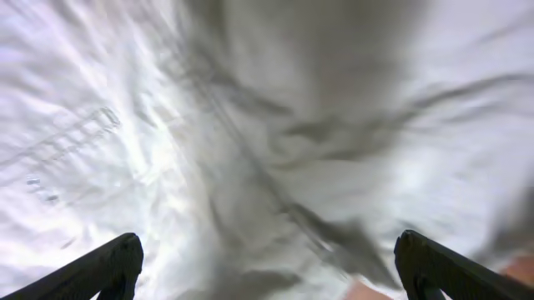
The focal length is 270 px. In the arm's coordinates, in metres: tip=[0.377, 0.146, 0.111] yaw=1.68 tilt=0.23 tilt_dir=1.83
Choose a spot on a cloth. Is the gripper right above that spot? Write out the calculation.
Cloth: at (264, 132)
Going straight down, the gripper lands at: (230, 128)
Gap right in the picture ≈ 0.027 m
Gap up in the picture ≈ -0.004 m
Picture right, in the arm's axes = (cos(yaw), sin(yaw)) = (cos(1.68), sin(1.68)) = (-0.109, 0.994)
Picture up, in the arm's axes = (-sin(yaw), cos(yaw)) = (-0.994, -0.109)
Move = gap right × picture right + gap up × picture up = 0.027 × (-0.109, 0.994) + (-0.004) × (-0.994, -0.109) = (0.001, 0.027) m
Target = tip + move = (0.377, 0.146) + (0.001, 0.027) = (0.378, 0.173) m
Length of the move = √(0.001² + 0.027²) = 0.027 m
Lined up (within 0.02 m)? 0.027 ≥ 0.02, so no
